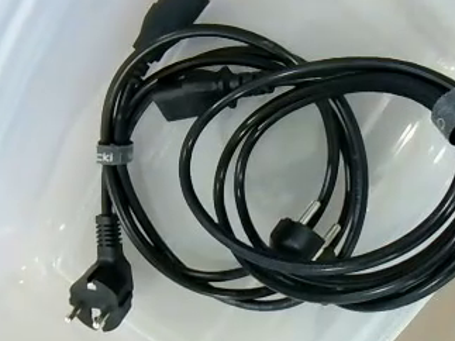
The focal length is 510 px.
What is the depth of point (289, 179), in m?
0.290
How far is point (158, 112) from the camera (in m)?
0.282
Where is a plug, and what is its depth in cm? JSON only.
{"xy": [100, 299], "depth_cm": 27.9}
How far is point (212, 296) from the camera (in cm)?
29.3
